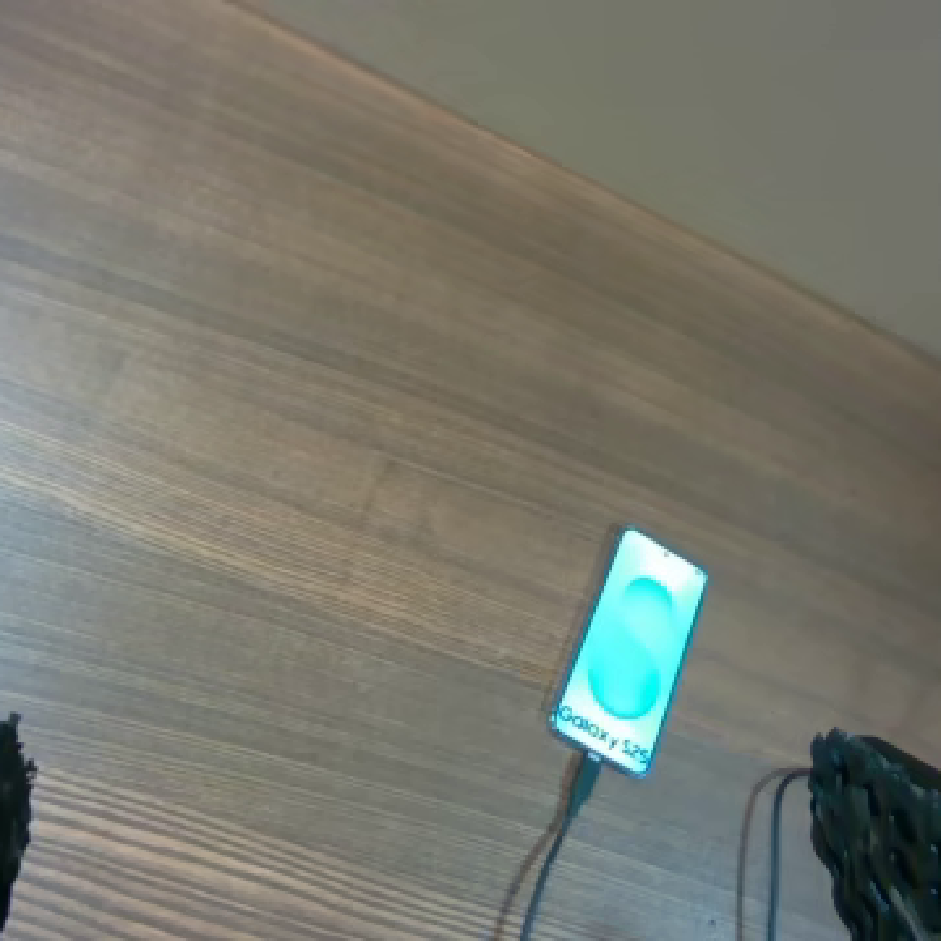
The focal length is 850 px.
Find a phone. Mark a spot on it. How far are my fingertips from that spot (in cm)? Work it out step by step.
Where the fingertips would meet: at (429, 772), depth ≈ 9.5 cm
Phone: at (641, 618), depth ≈ 54.8 cm
Ahead = object depth - fingertip depth = 54.8 - 9.5 = 45.3 cm
Right of the fingertips ≈ 13.2 cm
Down from the fingertips ≈ 6.0 cm
Distance = √(ahead² + right² + down²) = √(45.3² + 13.2² + 6.0²) = 47.6 cm
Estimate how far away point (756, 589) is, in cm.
59.2
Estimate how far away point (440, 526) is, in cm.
52.5
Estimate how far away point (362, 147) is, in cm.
59.7
